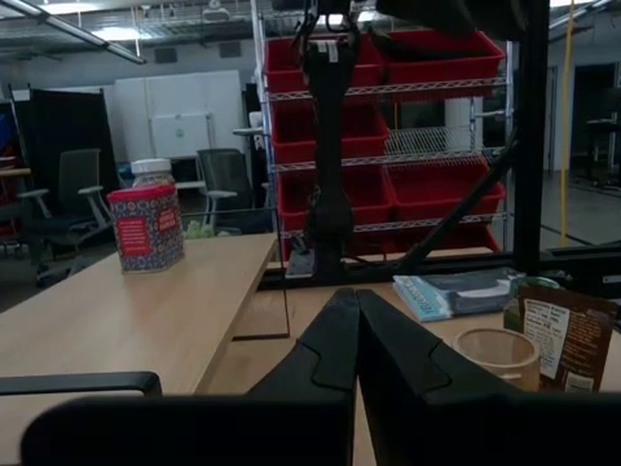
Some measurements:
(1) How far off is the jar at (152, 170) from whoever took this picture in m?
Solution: It's 0.450m away.
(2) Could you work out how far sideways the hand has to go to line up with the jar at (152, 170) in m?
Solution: Should be 0.195m left.
